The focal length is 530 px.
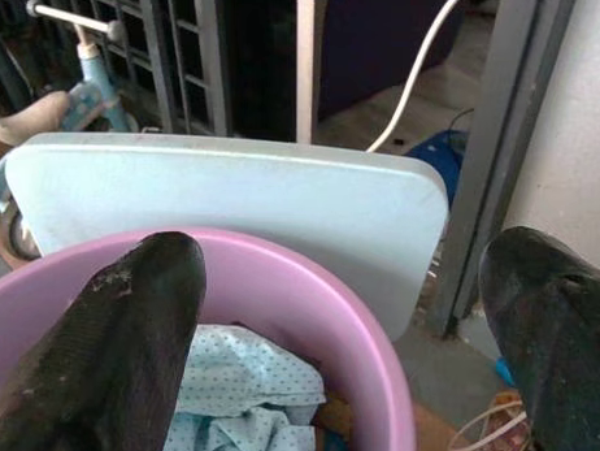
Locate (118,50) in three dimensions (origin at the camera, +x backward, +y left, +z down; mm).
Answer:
(-1288, 437, -423)

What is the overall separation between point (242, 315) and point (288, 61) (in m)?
0.938

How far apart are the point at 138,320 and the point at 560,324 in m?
0.059

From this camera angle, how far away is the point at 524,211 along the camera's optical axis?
79.5 centimetres

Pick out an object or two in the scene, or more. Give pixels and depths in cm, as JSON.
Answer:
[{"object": "pale blue dotted cloth", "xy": [234, 439], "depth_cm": 26.5}]

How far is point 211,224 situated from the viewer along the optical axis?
37.4 cm

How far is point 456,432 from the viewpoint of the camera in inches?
32.67

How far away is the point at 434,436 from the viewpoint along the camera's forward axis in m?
0.830

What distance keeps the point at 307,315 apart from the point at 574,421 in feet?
0.883

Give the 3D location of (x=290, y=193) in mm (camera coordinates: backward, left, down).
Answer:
(-352, 6, -21)

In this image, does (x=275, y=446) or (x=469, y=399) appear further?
(x=469, y=399)

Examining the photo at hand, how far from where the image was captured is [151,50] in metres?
1.182

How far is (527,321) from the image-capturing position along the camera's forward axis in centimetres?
8.4

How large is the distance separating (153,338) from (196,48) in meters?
1.208

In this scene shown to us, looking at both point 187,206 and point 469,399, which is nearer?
point 187,206

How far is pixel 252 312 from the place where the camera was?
1.215ft

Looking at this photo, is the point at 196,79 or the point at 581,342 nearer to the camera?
the point at 581,342

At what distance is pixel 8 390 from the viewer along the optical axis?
0.197ft
